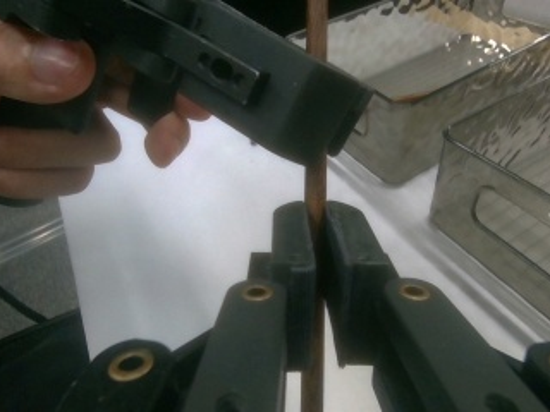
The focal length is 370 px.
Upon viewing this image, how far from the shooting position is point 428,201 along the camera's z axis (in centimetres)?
28.1

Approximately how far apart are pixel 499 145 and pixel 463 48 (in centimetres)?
22.9

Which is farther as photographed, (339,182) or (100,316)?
(339,182)

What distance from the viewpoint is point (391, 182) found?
292mm

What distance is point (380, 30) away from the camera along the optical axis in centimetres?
38.6

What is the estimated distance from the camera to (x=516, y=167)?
289 mm

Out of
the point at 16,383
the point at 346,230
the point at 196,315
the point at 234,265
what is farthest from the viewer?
the point at 16,383

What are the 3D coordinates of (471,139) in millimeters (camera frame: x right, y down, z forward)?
(127, -43, 237)

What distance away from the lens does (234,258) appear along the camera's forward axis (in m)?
0.270

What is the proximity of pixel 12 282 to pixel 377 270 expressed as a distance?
4.394 ft

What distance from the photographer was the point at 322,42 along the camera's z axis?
3.43 inches

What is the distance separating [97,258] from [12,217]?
1289 mm

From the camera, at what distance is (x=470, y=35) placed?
448mm

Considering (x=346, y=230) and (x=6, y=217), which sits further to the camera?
(x=6, y=217)

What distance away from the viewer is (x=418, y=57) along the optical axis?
1.407ft

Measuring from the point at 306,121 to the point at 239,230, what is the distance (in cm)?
20.4

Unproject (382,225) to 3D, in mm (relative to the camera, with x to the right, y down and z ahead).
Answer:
(78, 14, 271)
